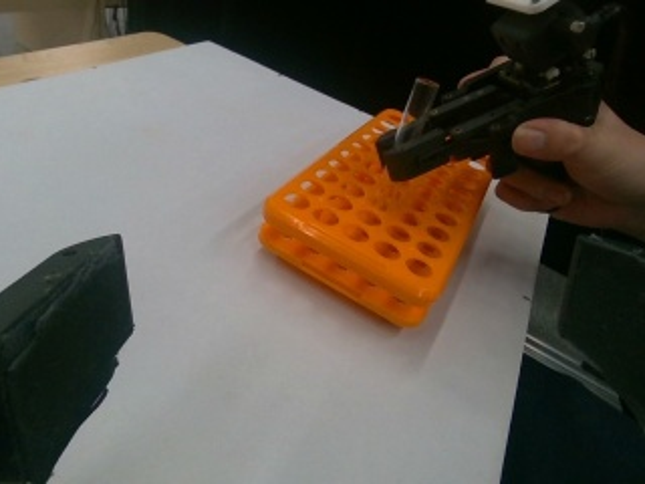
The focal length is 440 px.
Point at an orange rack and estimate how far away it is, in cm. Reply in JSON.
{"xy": [371, 230], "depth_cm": 28.4}
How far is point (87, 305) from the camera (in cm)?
7.5
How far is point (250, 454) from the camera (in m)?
0.207
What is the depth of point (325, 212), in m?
0.292
